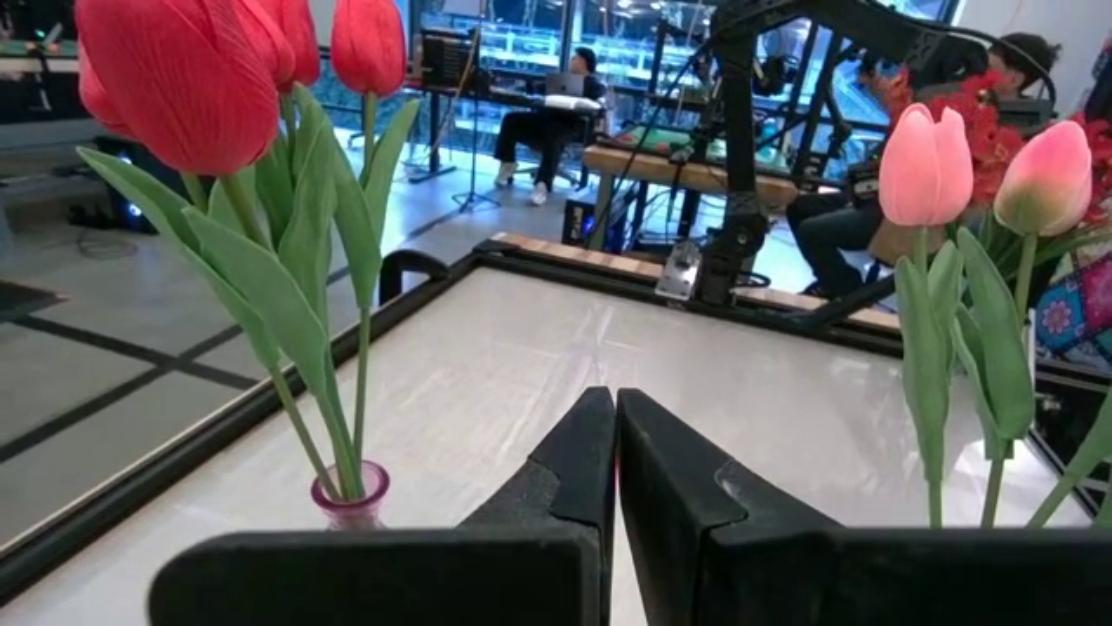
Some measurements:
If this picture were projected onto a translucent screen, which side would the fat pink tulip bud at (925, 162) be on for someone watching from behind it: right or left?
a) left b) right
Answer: a
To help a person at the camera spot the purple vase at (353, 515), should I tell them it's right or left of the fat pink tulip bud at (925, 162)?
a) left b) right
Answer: a
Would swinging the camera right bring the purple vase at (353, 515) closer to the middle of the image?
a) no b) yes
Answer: a
